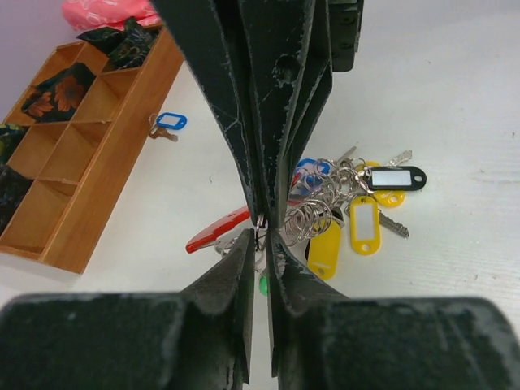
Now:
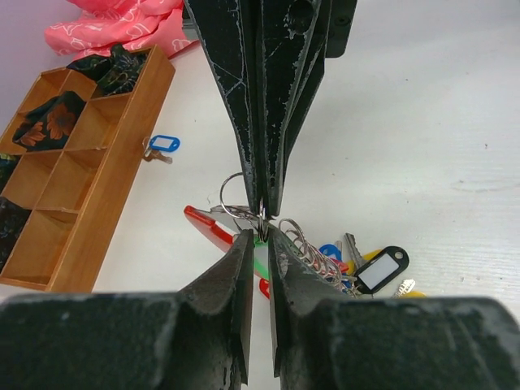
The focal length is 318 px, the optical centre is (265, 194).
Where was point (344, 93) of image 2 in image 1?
[361, 76]
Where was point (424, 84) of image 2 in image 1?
[448, 68]
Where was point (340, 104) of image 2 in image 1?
[356, 86]
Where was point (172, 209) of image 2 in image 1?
[174, 186]
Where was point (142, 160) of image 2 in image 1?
[148, 137]
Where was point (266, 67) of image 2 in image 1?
moved
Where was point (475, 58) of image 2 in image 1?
[508, 41]
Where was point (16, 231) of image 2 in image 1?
[16, 199]
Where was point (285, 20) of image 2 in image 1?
moved
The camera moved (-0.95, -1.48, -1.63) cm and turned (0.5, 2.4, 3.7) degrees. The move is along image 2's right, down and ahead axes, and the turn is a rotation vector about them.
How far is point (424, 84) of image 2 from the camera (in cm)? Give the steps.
In image 1: (448, 68)
Lens distortion: small
Corrected for the turn = (448, 68) rotated by (-0.5, -2.4, -3.7) degrees = (422, 63)
Shift in y = 63 - 84 = -21 px
Pixels from centre = 63 - 194 = -131 px
Depth = (focal length * move down - pixels from centre * move ahead) / shift = (318 * (-1.48) - (-131) * (-1.63)) / (-21) = (-470.64 - 213.53) / (-21) = -684.17 / (-21) = 32.6 cm
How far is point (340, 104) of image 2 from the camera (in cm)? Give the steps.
In image 1: (356, 86)
Lens distortion: small
Corrected for the turn = (356, 86) rotated by (-0.5, -2.4, -3.7) degrees = (335, 85)
Shift in y = 85 - 104 = -19 px
Pixels from centre = 85 - 194 = -109 px
Depth = (focal length * move down - pixels from centre * move ahead) / shift = (318 * (-1.48) - (-109) * (-1.63)) / (-19) = (-470.64 - 177.67) / (-19) = -648.31 / (-19) = 34.1 cm
